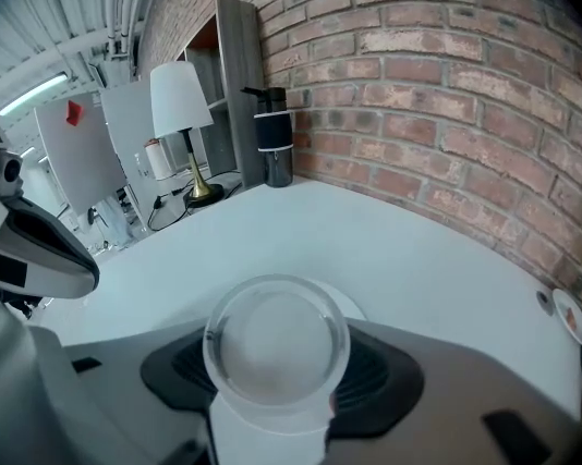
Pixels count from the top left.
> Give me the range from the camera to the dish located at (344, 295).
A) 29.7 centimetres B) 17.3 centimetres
B
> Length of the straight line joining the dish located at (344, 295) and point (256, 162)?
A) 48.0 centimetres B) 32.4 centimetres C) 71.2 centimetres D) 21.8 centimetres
A
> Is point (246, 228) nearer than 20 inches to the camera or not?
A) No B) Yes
B
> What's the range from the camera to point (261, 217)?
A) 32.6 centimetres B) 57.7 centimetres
A
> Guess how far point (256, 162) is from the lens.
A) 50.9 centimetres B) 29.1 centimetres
A
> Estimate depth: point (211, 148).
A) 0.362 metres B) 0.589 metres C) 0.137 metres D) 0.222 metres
B
